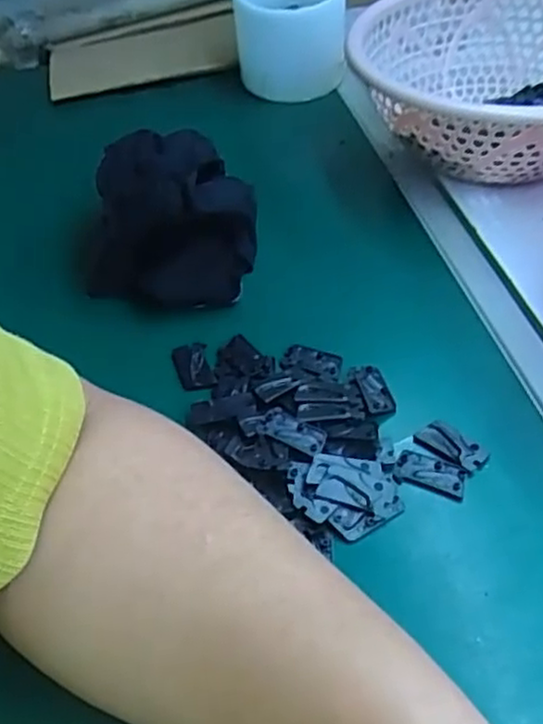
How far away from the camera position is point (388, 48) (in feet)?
1.693

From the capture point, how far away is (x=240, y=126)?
1.930ft

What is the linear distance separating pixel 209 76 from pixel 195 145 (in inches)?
8.79

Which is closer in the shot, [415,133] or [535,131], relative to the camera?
[535,131]

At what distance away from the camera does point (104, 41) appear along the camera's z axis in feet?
2.323

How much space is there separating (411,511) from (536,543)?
0.055 meters

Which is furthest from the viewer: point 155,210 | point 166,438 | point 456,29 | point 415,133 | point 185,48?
point 185,48

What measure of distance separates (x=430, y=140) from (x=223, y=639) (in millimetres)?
334

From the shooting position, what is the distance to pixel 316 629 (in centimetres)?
20.3

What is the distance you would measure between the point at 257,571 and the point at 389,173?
357mm

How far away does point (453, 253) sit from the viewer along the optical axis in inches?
17.98

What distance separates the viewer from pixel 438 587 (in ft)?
0.957

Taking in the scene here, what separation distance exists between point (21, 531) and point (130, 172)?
245 mm

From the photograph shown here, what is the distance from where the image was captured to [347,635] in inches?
7.88

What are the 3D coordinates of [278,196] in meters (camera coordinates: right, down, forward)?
(0.006, -0.129, 0.574)

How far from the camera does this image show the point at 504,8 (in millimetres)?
520

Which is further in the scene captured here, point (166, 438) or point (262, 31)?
point (262, 31)

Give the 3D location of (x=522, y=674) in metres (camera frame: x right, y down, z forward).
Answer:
(0.097, 0.121, 0.264)

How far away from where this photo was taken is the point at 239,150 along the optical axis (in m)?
0.585

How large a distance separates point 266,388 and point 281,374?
0.015 meters

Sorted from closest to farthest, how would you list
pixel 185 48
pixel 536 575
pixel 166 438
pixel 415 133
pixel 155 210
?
pixel 166 438 → pixel 536 575 → pixel 155 210 → pixel 415 133 → pixel 185 48

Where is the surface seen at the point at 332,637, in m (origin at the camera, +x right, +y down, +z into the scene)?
(0.018, 0.080, 0.200)

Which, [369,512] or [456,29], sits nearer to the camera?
[369,512]
